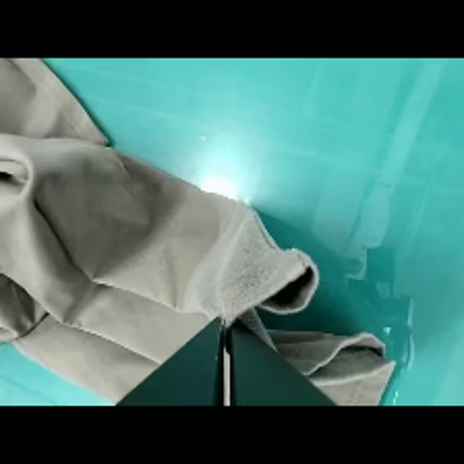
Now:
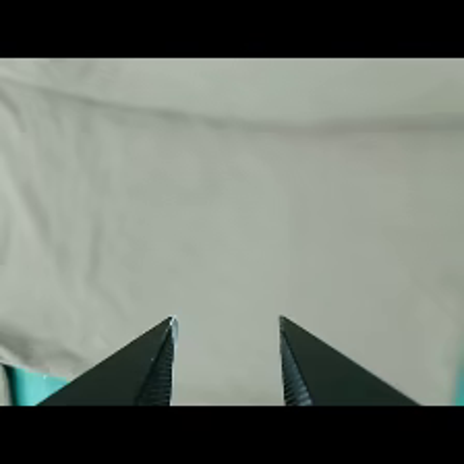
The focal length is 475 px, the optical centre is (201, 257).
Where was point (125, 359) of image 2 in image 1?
on the gripper
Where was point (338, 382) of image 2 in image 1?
on the gripper
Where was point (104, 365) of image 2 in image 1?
on the gripper
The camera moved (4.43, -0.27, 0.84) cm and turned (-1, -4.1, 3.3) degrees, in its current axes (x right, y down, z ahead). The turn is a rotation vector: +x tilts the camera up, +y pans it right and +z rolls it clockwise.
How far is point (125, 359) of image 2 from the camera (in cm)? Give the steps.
Match in image 1: it moves with the camera, so can't triangulate
Estimated depth ≈ 13.0 cm
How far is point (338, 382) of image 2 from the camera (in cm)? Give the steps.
Match in image 1: it moves with the camera, so can't triangulate
Estimated depth ≈ 11.3 cm
